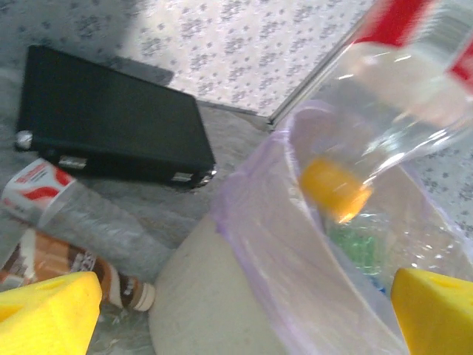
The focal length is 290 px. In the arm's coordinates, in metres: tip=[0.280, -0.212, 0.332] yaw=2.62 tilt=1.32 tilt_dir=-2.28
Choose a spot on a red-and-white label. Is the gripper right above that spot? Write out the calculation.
Red-and-white label: pixel (28, 195)
Spot straight below the gripper: below the picture
Offset right in the picture ≈ -0.113 m
Offset up in the picture ≈ 0.173 m
Picture right, in the arm's axes = (cos(yaw), sin(yaw)) = (cos(2.62), sin(2.62)) = (-0.867, 0.498)
Picture up, in the arm's axes = (-sin(yaw), cos(yaw)) = (-0.498, -0.867)
Move = offset right * picture right + offset up * picture up = -0.113 * (-0.867, 0.498) + 0.173 * (-0.498, -0.867) = (0.012, -0.206) m
Target = tip + move = (0.280, -0.212) + (0.012, -0.206) = (0.292, -0.418) m
Distance to move = sqrt(0.012^2 + (-0.206)^2) = 0.206 m
Lined up (within 0.02 m)? 0.206 >= 0.02, so no
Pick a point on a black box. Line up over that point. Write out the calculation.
Black box: pixel (99, 121)
Spot straight below the gripper: below the picture
Offset right in the picture ≈ -0.092 m
Offset up in the picture ≈ 0.322 m
Picture right, in the arm's axes = (cos(yaw), sin(yaw)) = (cos(2.62), sin(2.62)) = (-0.867, 0.498)
Picture up, in the arm's axes = (-sin(yaw), cos(yaw)) = (-0.498, -0.867)
Move = offset right * picture right + offset up * picture up = -0.092 * (-0.867, 0.498) + 0.322 * (-0.498, -0.867) = (-0.081, -0.325) m
Target = tip + move = (0.280, -0.212) + (-0.081, -0.325) = (0.199, -0.537) m
Distance to move = sqrt((-0.081)^2 + (-0.325)^2) = 0.335 m
Lined up to begin with (within 0.02 m)? 0.335 >= 0.02, so no
